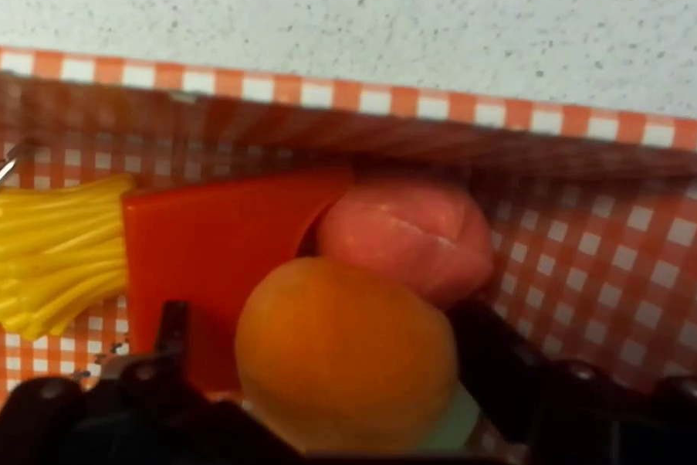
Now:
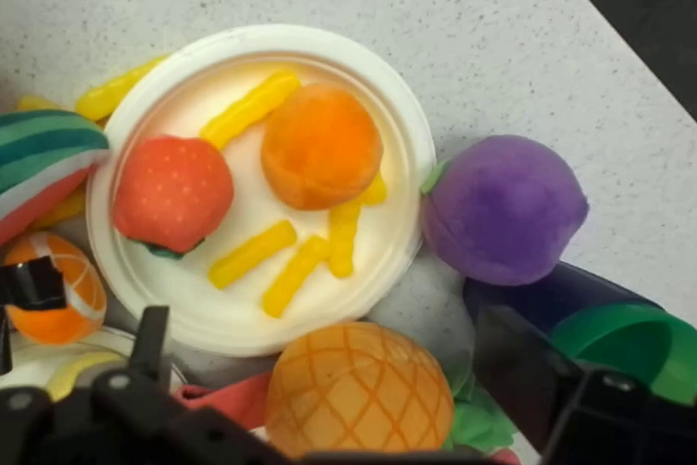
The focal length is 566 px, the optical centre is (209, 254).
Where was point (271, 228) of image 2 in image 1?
out of view
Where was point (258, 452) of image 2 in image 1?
on the gripper
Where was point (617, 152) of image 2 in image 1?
out of view
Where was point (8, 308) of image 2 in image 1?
out of view
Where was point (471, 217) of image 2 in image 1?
out of view
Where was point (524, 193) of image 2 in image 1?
out of view
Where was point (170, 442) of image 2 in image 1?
on the gripper
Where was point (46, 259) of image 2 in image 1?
out of view
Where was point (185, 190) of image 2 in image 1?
out of view
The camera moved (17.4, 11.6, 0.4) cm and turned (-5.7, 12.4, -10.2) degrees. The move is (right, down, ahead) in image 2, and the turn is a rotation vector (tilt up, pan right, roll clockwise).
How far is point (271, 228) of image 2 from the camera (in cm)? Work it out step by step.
In image 1: out of view, so can't triangulate
Depth by eye ≈ 30.3 cm
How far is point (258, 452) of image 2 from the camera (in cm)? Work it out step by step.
In image 1: it moves with the camera, so can't triangulate
Depth by eye ≈ 8.8 cm
